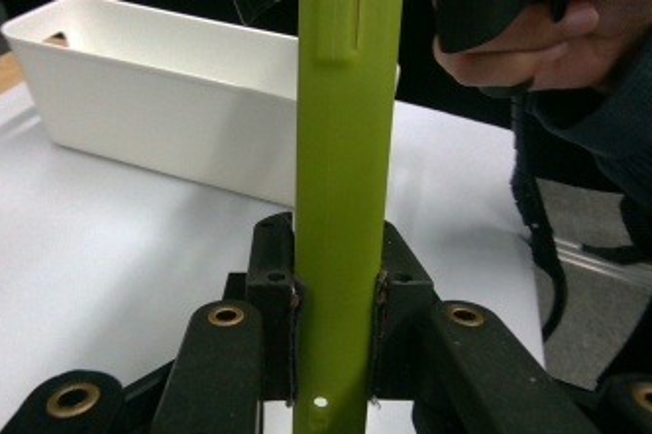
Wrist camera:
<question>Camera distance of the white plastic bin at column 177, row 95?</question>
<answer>11.2 inches or so.</answer>
